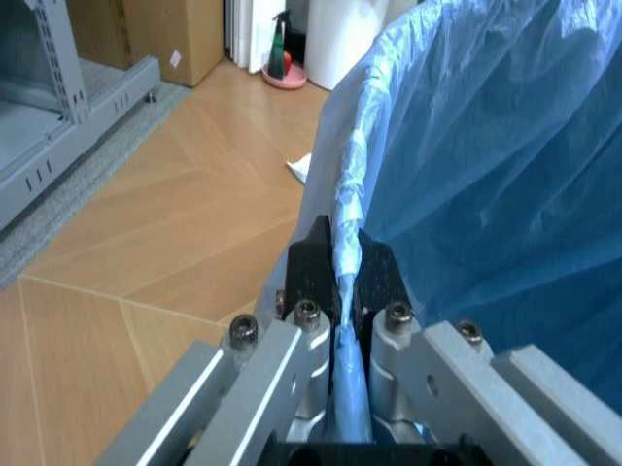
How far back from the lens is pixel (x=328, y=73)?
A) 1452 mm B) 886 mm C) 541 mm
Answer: A
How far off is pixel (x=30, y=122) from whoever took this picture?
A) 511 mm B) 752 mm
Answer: B
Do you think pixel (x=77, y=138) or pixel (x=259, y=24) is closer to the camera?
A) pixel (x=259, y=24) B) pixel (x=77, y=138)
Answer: B
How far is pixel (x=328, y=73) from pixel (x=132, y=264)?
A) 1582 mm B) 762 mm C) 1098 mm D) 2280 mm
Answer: C
